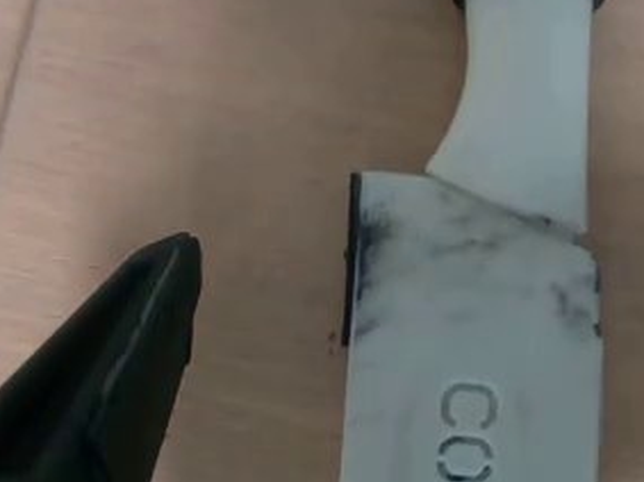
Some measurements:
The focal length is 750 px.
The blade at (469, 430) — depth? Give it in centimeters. 11.8 cm
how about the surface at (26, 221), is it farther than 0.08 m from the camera yep
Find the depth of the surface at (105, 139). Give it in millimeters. 164 mm
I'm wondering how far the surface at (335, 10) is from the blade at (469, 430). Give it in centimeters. 9.7 cm
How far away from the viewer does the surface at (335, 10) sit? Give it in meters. 0.166 m
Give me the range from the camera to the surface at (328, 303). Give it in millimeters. 153 mm
